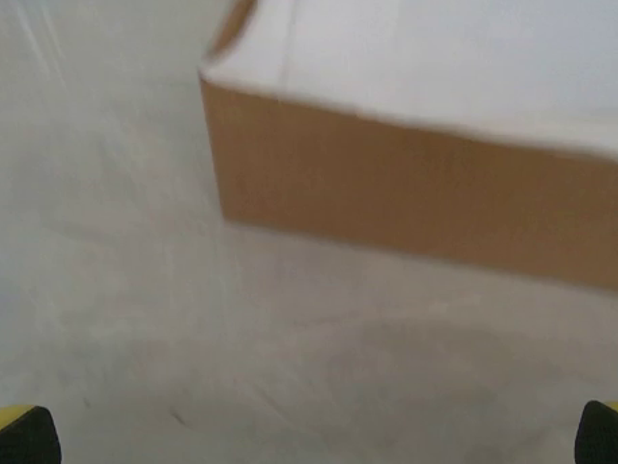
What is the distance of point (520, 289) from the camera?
0.167m

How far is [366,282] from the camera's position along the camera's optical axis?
0.552 feet

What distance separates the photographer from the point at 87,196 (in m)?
0.189

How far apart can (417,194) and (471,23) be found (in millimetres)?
52

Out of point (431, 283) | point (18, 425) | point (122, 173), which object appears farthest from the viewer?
point (122, 173)

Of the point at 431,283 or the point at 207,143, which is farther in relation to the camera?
the point at 207,143

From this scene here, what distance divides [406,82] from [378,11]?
0.108ft

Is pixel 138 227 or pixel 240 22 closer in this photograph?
pixel 240 22

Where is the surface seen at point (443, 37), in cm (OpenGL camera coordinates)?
(3.7, 5.4, -14.5)

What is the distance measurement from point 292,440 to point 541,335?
0.264 ft

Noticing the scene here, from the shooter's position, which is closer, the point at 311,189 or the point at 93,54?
the point at 311,189

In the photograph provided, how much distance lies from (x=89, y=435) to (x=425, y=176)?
111mm

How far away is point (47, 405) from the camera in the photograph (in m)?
0.142

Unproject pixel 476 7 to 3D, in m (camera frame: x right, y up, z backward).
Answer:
(0.050, 0.066, -0.155)

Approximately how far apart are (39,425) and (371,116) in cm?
9.5

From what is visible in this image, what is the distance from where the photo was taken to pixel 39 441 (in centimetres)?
8.8

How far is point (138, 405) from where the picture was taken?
0.143 m

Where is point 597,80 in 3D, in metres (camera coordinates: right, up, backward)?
(0.074, 0.039, -0.135)

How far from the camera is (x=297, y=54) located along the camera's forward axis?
0.457 ft

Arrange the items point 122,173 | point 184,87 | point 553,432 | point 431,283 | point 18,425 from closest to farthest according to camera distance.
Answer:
point 18,425 < point 553,432 < point 431,283 < point 122,173 < point 184,87

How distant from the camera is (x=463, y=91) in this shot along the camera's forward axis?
132 mm

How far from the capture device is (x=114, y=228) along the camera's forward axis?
0.180 m

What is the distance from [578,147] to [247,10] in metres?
0.102
